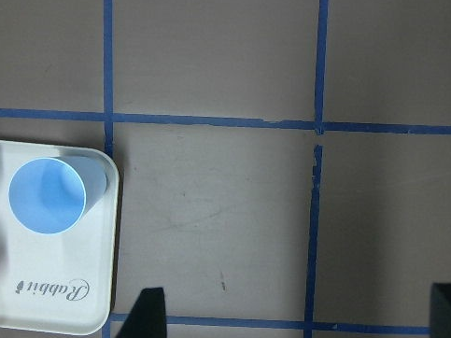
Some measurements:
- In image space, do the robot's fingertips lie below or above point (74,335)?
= above
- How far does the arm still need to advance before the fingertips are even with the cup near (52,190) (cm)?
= 31.4
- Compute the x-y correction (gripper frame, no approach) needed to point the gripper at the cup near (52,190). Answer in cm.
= 24.6 to the left / 3.6 down
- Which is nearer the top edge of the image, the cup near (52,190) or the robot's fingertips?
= the cup near (52,190)
